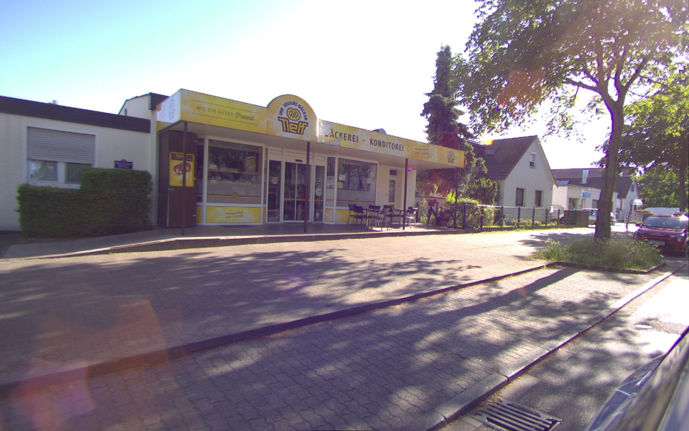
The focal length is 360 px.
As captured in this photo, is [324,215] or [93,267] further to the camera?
[324,215]

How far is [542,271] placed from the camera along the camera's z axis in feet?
26.5

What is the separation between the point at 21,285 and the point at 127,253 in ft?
7.64

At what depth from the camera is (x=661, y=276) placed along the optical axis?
8464mm

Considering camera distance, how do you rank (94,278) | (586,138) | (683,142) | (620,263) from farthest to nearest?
(683,142) → (586,138) → (620,263) → (94,278)

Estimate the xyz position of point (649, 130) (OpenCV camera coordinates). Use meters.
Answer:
(19.21, -4.85, 22.10)

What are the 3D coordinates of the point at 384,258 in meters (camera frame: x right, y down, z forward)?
(0.99, 1.01, 7.98)

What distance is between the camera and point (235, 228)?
963cm

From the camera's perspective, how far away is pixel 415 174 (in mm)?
17779

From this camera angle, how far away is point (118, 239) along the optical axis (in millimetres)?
7699

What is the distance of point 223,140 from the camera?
11.6 m

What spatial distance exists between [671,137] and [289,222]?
23.9m

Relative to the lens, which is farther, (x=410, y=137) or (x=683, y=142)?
(x=683, y=142)

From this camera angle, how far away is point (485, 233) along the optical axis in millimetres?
15363

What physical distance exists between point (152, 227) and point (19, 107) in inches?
156

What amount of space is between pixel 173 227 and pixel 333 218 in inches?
235

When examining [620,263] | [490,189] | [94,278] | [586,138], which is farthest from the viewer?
[490,189]

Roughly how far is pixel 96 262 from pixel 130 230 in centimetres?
350

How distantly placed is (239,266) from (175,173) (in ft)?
15.4

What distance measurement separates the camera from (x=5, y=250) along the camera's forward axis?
21.4 feet

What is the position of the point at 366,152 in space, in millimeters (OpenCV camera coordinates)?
(986, -2121, 13399)

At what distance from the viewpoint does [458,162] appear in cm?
1547
